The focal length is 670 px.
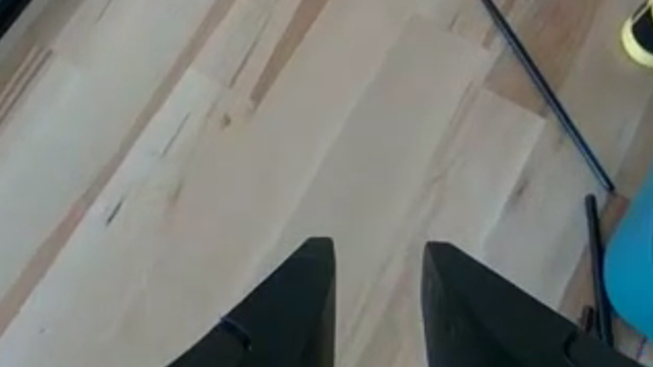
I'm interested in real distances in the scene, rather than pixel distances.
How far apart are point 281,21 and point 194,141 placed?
0.08m

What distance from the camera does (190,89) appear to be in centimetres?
34.7

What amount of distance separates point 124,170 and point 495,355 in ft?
0.95

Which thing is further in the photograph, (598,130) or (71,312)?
(598,130)

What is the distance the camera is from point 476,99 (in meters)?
0.35

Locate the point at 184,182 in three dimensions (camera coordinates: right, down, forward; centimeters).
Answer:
(-7.1, -0.1, 33.4)

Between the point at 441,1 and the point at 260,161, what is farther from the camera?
the point at 441,1

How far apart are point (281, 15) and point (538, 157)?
156 mm

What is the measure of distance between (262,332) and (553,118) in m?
0.31

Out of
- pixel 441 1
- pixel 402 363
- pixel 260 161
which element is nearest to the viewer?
pixel 402 363

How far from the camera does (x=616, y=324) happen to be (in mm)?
322

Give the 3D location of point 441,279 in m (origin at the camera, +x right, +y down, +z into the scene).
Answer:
(0.016, 0.013, 0.091)

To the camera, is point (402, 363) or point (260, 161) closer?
point (402, 363)

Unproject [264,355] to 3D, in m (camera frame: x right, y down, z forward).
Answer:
(-0.006, 0.017, 0.068)

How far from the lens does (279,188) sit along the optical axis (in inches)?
13.17

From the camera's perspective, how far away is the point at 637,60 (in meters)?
0.36

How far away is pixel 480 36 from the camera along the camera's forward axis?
36.3 centimetres

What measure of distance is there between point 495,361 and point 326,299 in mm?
22

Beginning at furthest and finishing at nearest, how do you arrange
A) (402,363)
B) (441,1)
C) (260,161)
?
(441,1) > (260,161) > (402,363)

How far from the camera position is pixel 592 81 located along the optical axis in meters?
0.36

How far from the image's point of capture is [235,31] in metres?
0.36

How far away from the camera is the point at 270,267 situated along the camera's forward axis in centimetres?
32.3

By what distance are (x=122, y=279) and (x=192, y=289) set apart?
0.112ft
